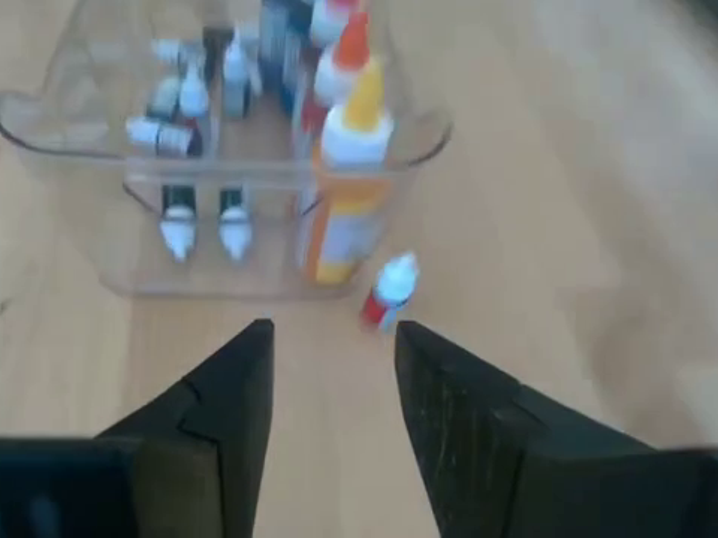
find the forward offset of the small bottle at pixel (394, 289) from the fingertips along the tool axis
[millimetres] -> That'd be 112 mm.
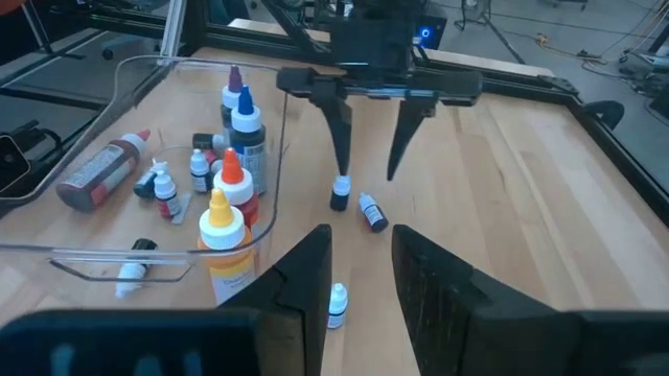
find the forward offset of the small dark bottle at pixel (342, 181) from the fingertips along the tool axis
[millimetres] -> That'd be 229 mm.
